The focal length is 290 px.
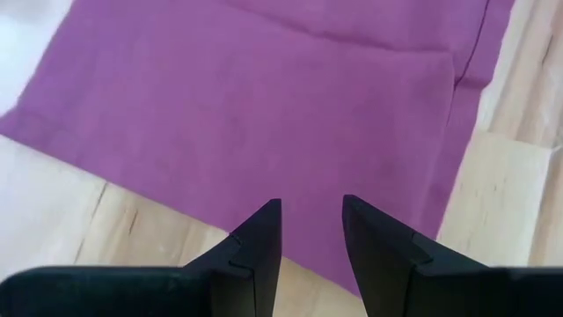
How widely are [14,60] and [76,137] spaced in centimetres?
6.1

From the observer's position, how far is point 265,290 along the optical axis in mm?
78

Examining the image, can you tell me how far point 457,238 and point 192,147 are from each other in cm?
14.1

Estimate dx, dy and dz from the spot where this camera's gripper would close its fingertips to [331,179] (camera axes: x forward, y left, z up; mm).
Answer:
(35, -14, 10)

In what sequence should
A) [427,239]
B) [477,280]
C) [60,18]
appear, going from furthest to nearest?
[60,18], [427,239], [477,280]

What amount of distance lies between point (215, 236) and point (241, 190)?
0.026 m

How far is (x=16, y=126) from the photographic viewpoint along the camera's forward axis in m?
0.156

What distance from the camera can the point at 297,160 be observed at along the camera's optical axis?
146mm

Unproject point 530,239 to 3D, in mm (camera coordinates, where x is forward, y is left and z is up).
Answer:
(136, -119, -38)

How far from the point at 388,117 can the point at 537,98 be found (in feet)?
0.253

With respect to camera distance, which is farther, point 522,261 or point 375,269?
point 522,261

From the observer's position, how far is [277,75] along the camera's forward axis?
0.153 metres

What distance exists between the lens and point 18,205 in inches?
5.88

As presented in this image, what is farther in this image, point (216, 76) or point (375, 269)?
point (216, 76)

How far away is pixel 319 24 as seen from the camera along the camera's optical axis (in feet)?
0.511

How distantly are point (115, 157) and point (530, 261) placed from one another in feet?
0.702

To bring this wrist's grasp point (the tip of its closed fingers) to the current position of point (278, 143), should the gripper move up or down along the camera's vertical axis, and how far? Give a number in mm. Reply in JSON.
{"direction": "up", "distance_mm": 29}

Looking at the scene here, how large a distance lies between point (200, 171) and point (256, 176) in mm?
30

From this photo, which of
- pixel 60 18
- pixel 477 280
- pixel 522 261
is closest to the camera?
pixel 477 280

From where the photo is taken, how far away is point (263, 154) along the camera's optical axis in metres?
0.147

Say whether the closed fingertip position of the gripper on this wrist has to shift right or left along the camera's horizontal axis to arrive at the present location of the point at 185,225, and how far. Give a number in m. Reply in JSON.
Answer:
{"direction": "left", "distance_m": 0.060}

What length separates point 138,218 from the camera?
146mm

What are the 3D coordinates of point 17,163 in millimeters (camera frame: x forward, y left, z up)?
(153, 144, -1)

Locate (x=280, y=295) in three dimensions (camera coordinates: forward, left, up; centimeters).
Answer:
(13.8, 0.2, -6.5)

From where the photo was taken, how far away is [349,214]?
92mm

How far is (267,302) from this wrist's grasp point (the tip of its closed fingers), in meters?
0.037

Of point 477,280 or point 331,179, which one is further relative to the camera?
point 331,179
